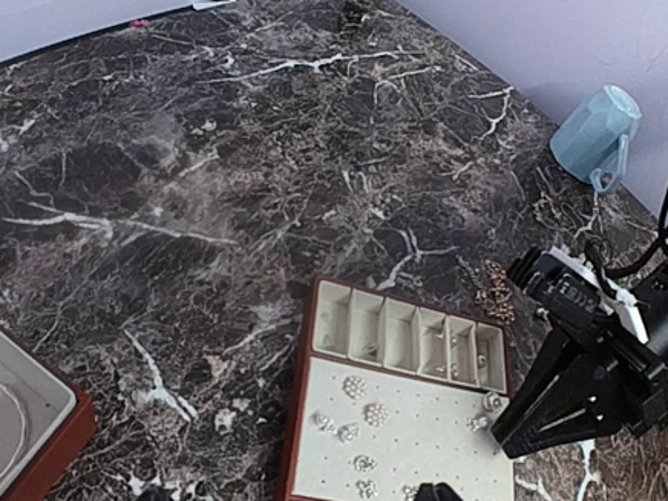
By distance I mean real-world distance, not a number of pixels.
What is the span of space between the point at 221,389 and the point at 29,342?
0.122 meters

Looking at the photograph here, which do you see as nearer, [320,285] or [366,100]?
[320,285]

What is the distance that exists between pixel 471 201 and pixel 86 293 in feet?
1.175

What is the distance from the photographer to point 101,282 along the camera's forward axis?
1.049 ft

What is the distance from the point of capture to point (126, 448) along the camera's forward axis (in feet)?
0.872

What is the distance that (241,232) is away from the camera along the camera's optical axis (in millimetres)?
385

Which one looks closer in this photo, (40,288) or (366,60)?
(40,288)

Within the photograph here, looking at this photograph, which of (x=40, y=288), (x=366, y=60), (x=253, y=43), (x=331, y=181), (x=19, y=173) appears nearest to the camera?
(x=40, y=288)

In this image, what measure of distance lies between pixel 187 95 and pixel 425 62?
1.103 feet

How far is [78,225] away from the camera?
1.106 ft

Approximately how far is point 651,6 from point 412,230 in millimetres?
497

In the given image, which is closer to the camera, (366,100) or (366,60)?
(366,100)

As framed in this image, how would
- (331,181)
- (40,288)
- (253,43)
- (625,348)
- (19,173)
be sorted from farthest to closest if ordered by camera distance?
(253,43) → (331,181) → (19,173) → (40,288) → (625,348)

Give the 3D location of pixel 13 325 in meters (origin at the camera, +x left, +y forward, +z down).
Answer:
(0.196, 0.279, 0.048)

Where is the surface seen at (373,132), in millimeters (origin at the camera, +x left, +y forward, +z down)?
(-40, 512, -116)

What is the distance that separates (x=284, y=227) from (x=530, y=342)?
0.228 meters

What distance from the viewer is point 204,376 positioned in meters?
0.310

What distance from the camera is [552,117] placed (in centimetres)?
75.6

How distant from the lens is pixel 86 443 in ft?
0.829

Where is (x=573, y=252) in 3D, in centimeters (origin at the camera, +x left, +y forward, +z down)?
(-25.5, 52.1, 0.3)

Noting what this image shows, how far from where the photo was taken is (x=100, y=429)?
266 millimetres

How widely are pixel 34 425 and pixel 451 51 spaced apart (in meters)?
0.676

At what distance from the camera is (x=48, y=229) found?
12.84 inches
